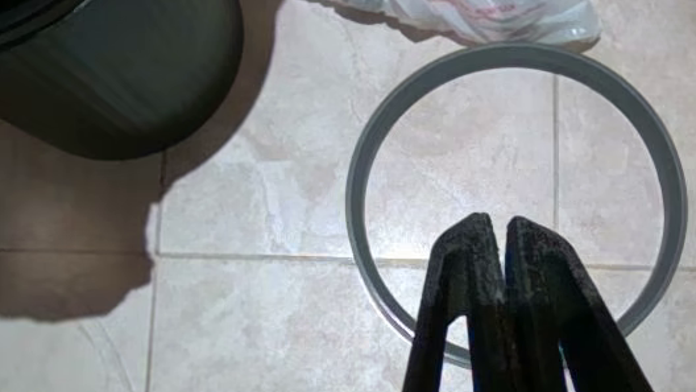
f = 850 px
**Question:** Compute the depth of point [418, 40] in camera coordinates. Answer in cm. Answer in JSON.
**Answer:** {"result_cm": 67.6}

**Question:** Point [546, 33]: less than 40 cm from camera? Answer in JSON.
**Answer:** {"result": false}

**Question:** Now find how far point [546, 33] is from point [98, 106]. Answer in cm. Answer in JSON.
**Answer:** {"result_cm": 32.0}

